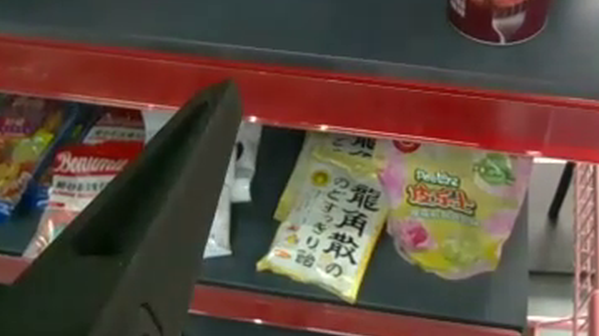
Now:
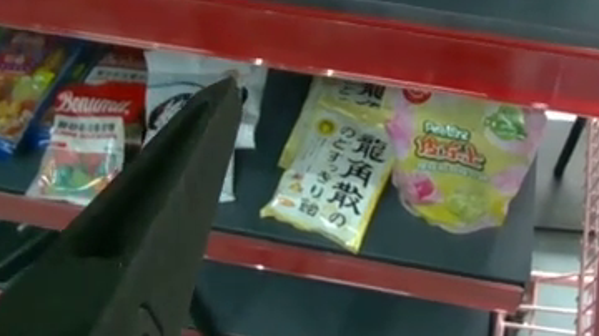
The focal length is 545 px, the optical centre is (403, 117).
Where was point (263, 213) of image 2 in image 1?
[260, 266]
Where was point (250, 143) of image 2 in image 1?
[246, 197]
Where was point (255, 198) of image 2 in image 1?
[251, 252]
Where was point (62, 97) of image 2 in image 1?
[60, 157]
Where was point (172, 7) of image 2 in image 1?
[171, 71]
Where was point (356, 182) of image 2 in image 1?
[352, 231]
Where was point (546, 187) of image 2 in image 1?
[541, 232]
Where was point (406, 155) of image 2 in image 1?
[399, 203]
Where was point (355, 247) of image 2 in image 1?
[352, 296]
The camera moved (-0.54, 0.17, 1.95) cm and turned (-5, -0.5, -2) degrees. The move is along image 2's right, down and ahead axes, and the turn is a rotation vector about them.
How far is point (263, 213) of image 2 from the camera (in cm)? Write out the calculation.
Same point in image 1: (260, 266)
Lens distortion: small
Corrected for the turn = (260, 266) rotated by (5, 0.5, 2) degrees = (264, 211)
Shift in y = 211 − 213 = -2 px, too small to triangulate
Estimated depth ≈ 67.4 cm
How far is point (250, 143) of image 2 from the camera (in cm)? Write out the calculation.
Same point in image 1: (246, 197)
Lens distortion: small
Corrected for the turn = (246, 197) rotated by (5, 0.5, 2) degrees = (251, 143)
Shift in x = 251 − 250 = 1 px, too small to triangulate
Estimated depth ≈ 71.9 cm
